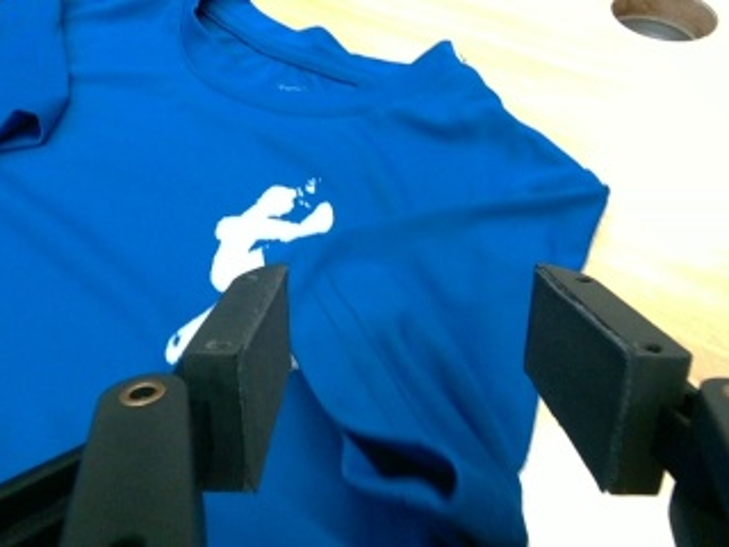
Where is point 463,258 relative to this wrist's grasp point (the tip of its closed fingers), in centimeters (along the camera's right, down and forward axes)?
(2.4, -1.1, 5.3)

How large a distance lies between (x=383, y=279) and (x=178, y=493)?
0.118 meters

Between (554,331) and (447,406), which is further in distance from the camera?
(447,406)

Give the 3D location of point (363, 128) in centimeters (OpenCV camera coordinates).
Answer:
(0.0, -5.8, 20.0)

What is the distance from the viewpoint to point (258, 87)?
0.717 ft

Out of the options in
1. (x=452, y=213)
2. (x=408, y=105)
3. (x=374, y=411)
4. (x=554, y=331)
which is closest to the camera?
(x=554, y=331)

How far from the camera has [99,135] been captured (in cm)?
20.7

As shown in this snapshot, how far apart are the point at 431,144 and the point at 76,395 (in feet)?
0.488

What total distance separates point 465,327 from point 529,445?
38mm

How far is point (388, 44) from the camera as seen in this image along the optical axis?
0.238 metres

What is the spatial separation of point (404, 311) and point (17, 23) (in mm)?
247

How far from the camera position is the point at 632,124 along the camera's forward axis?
0.203m

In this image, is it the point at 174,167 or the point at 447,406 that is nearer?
the point at 447,406

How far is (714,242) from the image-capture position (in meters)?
0.169

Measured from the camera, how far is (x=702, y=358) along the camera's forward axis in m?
0.147

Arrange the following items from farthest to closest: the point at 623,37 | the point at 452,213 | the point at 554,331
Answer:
the point at 623,37 → the point at 452,213 → the point at 554,331

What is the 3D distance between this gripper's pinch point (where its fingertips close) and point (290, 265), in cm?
6.2

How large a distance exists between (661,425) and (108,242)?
0.566 ft

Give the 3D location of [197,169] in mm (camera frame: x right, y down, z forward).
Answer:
(-65, -41, 193)

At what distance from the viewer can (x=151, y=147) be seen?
20.1cm

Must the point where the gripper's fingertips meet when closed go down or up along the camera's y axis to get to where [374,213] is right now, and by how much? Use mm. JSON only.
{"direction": "up", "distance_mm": 28}

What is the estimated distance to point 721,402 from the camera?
62 millimetres

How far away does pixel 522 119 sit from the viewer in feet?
0.675

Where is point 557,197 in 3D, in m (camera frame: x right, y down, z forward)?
(0.067, -0.027, 0.172)

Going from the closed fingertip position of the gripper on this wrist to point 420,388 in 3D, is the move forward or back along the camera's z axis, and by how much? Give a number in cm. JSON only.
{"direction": "forward", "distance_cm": 2.7}

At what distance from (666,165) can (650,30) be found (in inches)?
3.91

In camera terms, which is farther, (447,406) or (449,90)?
(449,90)
